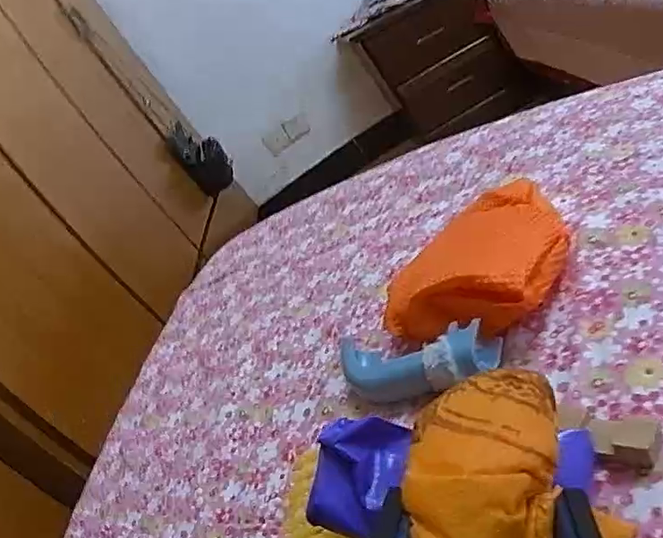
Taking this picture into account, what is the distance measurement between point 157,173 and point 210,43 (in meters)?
0.738

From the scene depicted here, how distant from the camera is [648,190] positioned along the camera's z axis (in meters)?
0.205

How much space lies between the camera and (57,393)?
2.164ft

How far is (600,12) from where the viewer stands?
3.241 feet

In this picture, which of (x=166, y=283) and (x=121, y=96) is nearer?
(x=166, y=283)

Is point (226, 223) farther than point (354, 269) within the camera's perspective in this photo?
Yes

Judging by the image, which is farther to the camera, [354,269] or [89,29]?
[89,29]

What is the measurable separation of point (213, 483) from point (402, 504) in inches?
6.65

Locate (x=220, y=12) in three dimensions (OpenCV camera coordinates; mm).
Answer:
(-458, -943, 1858)

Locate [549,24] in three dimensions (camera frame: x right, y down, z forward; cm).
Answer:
(51.8, -66.5, 126.4)

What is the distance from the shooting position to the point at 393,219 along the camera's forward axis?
1.082 feet

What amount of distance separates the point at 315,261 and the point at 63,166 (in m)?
0.867

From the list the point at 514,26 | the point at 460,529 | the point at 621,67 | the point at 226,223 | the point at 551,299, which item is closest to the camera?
the point at 460,529

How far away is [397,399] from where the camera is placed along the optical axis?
0.205 meters

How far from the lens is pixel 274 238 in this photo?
438 millimetres

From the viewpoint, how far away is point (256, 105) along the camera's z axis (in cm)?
202.7

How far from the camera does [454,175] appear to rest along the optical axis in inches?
12.84

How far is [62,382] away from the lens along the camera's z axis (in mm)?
680

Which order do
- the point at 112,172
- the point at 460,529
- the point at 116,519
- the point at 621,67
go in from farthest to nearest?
the point at 112,172
the point at 621,67
the point at 116,519
the point at 460,529

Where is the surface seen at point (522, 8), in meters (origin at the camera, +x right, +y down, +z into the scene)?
(0.473, -0.747, 1.347)

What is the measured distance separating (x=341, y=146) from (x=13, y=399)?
1.711 metres

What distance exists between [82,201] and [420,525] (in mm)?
1052

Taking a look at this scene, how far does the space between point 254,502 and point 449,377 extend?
104mm
